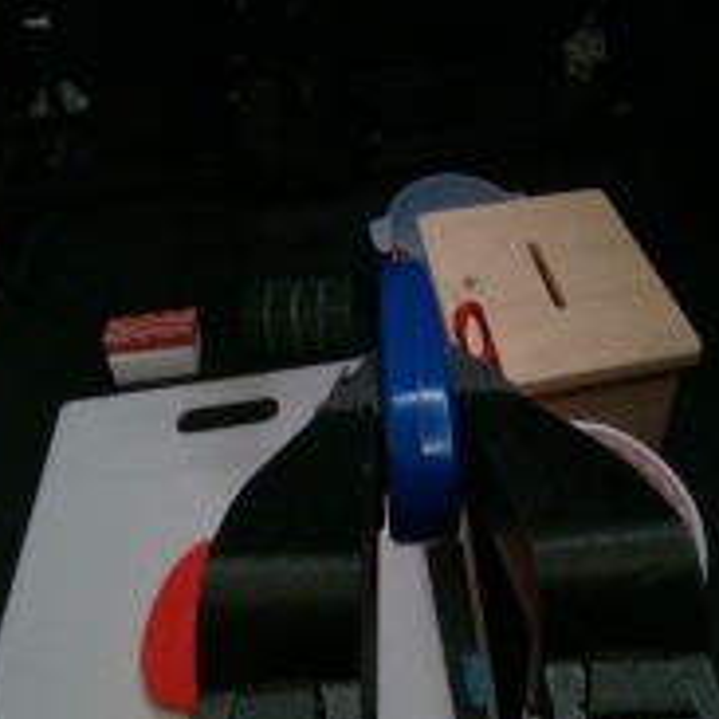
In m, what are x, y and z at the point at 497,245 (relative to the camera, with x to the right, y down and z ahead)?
(0.098, -0.061, 0.433)

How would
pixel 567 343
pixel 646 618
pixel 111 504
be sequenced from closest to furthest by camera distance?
pixel 646 618 < pixel 567 343 < pixel 111 504

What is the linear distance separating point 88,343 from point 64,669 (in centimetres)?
27.0

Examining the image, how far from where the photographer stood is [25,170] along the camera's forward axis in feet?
2.54

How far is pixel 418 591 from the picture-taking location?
1.341 feet

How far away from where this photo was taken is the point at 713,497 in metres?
0.44

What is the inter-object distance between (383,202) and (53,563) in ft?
1.46

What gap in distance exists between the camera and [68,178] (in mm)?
752

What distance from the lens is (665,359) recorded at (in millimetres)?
359

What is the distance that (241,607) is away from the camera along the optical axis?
74mm

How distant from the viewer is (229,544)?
0.08m

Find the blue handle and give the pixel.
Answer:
[414,430]

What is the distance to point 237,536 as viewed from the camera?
0.08 meters

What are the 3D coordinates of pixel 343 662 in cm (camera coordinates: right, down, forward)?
(-0.2, 2.6, 7.4)

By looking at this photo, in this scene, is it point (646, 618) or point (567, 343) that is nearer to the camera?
point (646, 618)

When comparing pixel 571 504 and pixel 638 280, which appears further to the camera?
pixel 638 280

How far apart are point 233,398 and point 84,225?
0.34 metres

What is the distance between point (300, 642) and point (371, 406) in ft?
0.14
